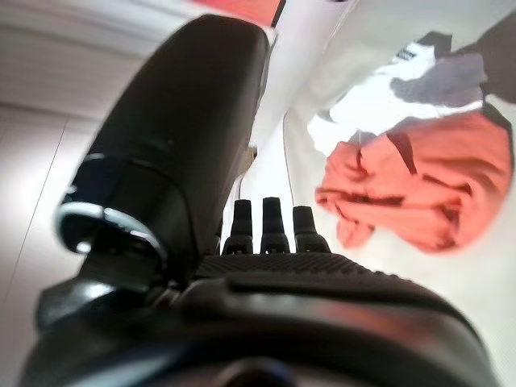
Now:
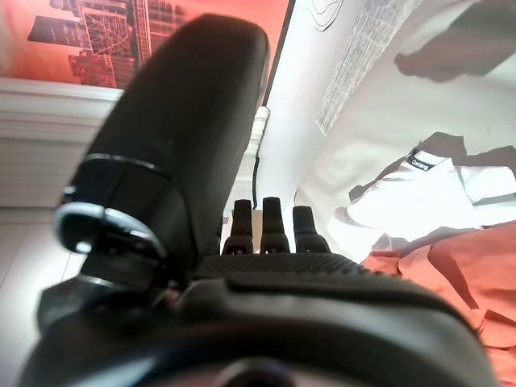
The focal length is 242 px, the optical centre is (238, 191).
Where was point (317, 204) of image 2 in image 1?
[304, 120]
